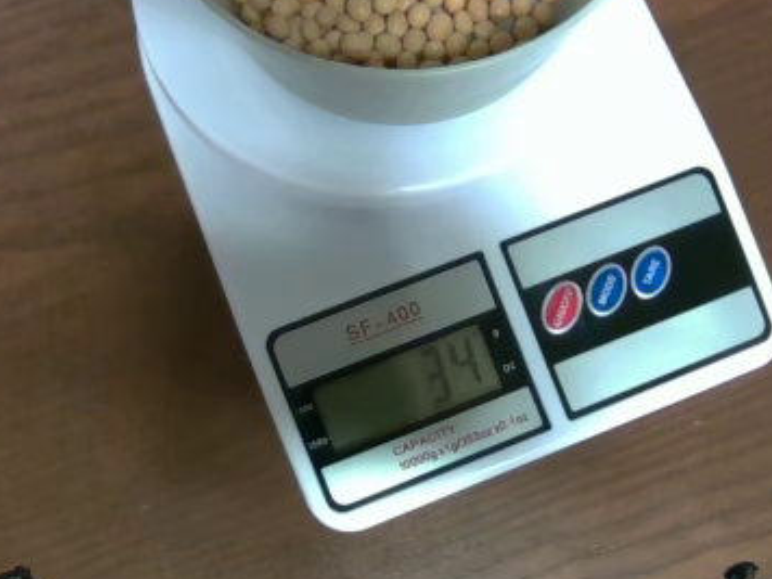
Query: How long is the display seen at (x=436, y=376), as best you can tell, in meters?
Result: 0.051 m.
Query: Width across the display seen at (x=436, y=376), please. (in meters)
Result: 0.020 m.
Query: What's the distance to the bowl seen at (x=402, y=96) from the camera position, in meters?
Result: 0.161 m.
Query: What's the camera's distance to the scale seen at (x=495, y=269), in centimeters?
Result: 20.5 cm.
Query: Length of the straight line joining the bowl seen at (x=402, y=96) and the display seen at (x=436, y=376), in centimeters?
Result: 7.7 cm.
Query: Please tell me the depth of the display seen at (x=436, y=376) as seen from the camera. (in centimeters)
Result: 20.2 cm.
